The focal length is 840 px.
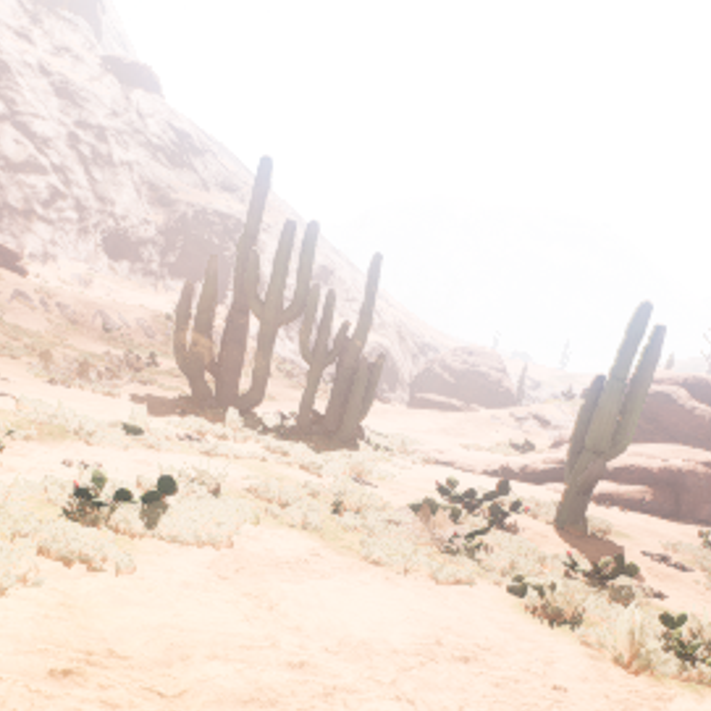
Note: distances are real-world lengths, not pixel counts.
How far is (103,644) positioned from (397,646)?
6.64ft

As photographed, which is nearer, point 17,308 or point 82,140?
point 17,308

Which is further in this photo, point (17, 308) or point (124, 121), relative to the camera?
point (124, 121)

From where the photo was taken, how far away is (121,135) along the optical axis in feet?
183

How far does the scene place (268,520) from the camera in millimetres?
8572

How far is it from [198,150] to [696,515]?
5071cm

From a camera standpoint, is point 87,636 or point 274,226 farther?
point 274,226

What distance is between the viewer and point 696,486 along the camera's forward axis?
61.4 feet

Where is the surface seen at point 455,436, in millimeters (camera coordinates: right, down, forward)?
(3037, 2673, 26278)

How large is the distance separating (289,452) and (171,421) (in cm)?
214

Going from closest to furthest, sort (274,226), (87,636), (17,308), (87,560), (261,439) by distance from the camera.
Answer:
(87,636), (87,560), (261,439), (17,308), (274,226)

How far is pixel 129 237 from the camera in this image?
159ft

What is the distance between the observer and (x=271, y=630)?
200 inches

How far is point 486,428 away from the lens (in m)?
28.1

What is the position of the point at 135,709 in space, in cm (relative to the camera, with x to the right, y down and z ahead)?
(-99, 158, 347)

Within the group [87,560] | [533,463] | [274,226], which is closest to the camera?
[87,560]

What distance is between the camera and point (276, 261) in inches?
750

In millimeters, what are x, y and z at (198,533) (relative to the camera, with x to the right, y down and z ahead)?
(-1385, 1575, 7121)

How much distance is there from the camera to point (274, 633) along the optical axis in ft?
16.4

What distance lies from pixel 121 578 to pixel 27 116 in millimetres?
51107

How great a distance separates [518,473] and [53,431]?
11.3m

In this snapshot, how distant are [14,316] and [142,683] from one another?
86.9ft

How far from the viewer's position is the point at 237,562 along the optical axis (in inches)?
258
